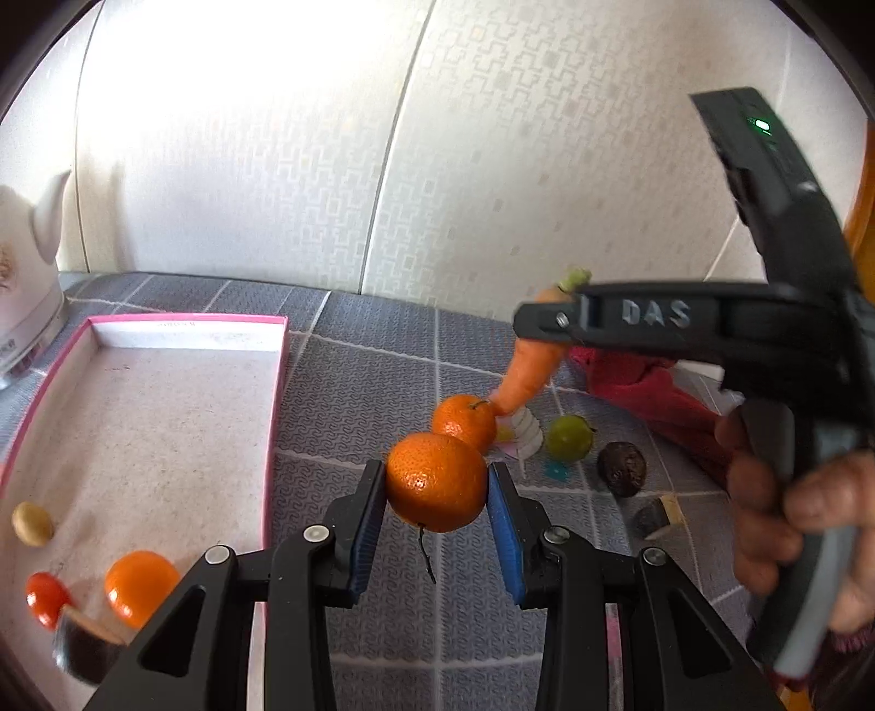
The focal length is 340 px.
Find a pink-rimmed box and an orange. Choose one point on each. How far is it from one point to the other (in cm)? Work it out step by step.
Pink-rimmed box: pixel (171, 386), depth: about 17.5 cm
Orange: pixel (436, 475), depth: about 10.6 cm
Offset across the image: about 17.9 cm
Depth offset = 17.5 - 10.6 = 6.9 cm
Distance = sqrt(offset across the image^2 + depth offset^2) = sqrt(17.9^2 + 6.9^2) = 19.2 cm
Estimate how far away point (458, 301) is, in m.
0.332
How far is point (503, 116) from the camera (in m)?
0.207
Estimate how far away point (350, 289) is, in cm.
31.7
